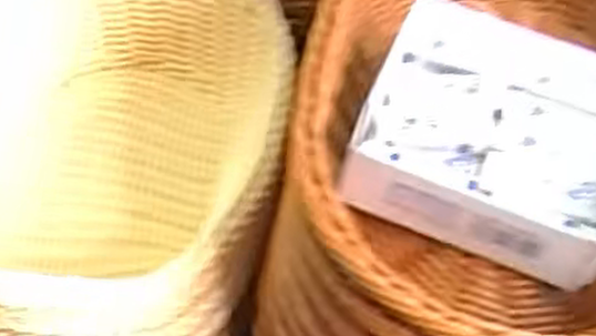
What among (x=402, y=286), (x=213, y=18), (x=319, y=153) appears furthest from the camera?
(x=213, y=18)

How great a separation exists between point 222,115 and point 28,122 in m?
0.134

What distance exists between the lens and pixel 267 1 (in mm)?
572

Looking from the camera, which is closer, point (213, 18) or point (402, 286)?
point (402, 286)

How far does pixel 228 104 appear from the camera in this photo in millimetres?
597

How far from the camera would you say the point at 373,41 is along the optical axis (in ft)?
1.670

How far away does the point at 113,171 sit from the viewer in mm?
562

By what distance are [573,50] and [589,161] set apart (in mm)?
69

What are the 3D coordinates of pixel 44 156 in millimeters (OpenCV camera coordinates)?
(-168, -7, 574)

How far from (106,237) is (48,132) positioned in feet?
0.347

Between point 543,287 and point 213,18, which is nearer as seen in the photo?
point 543,287

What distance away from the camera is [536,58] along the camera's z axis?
45.6 centimetres

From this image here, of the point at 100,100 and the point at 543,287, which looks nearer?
the point at 543,287

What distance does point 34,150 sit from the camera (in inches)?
22.68

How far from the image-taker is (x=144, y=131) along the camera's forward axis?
0.587 metres

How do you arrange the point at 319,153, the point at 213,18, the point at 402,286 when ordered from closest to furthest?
the point at 402,286 < the point at 319,153 < the point at 213,18

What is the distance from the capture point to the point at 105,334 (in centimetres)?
42.2

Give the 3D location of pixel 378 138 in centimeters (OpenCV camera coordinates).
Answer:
(3.7, -1.4, 41.9)

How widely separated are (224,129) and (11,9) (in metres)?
0.173

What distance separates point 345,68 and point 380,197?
0.080m

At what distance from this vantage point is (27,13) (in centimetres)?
60.7

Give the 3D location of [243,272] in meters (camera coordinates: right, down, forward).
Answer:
(-0.031, 0.057, 0.486)

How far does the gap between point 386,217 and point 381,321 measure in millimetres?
57
